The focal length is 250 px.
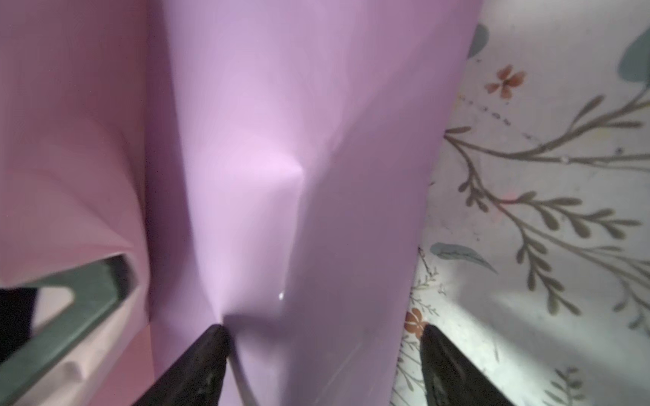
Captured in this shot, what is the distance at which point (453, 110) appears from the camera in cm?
10.3

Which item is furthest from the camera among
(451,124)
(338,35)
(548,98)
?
(451,124)

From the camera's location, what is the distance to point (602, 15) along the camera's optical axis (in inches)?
2.88

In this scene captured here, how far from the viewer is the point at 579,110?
3.09 inches

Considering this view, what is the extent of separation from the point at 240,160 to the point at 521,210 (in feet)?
0.320

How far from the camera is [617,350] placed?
0.079m

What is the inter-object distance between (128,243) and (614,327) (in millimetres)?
158

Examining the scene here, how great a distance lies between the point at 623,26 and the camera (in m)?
0.071

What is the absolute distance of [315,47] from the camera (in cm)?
6.1

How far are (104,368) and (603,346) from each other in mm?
170

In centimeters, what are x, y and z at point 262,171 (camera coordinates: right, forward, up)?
(-1.7, 6.7, 0.8)

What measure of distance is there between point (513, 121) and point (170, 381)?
0.132 metres

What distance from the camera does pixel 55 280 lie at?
0.080 meters

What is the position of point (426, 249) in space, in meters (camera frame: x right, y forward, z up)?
(0.047, 0.116, -0.020)

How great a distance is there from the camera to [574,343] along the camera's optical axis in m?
0.085

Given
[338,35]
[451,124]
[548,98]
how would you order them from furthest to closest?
[451,124], [548,98], [338,35]

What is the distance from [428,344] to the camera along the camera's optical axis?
0.089 metres

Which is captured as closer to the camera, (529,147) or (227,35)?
(227,35)

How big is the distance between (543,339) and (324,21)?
12.0cm

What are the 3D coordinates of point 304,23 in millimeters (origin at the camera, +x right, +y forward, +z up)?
(-5, 61, 41)

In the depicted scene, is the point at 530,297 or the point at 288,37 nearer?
the point at 288,37

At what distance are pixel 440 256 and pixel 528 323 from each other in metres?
0.035
